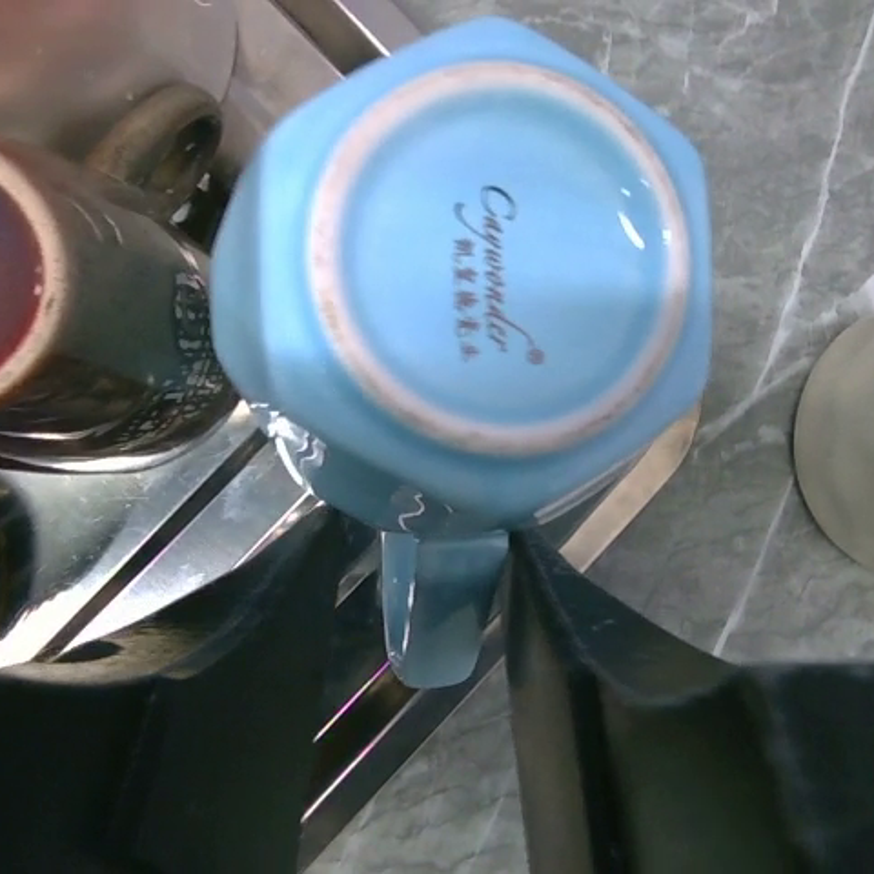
Between the claim that the brown mug located at <39, 326> is further left than the light blue mug located at <463, 277> and the claim that the light blue mug located at <463, 277> is further left than the brown mug located at <39, 326>, which is mistaken, the first claim or the second claim?
=> the second claim
If someone blew on the brown mug located at <39, 326> from the side facing the middle of the photo, which way would it drift in the image, right or left?
=> left
